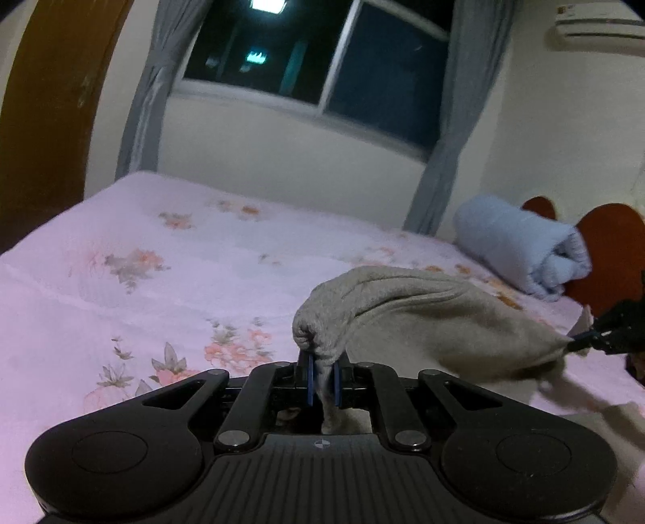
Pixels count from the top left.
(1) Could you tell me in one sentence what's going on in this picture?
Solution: A black gripper is holding up a grey cloth over a bed with a pale floral sheet, while another dark gripper at the right also reaches toward the cloth, in a bedroom with a curtained window.
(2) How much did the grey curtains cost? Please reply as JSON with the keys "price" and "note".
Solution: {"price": null, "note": "The photo can't show what the curtains cost."}
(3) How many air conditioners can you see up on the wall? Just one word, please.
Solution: One
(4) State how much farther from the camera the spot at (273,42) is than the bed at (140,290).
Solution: 0.93m.
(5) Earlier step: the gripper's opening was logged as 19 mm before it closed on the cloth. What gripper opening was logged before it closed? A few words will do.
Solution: It was 19 mm.
